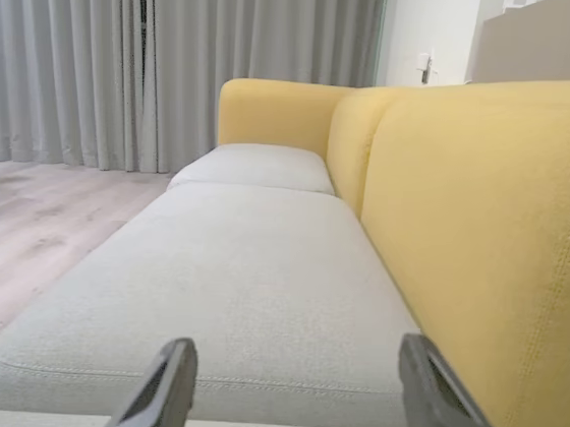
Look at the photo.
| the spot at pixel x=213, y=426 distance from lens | 0.41 m |
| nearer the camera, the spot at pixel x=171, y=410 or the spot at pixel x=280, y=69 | the spot at pixel x=171, y=410 |
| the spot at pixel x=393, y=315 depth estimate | 0.70 m |
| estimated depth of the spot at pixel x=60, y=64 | 3.55 m |
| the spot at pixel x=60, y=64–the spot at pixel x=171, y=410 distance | 3.89 m |
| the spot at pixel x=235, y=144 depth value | 2.61 m |
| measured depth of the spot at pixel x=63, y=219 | 2.31 m |
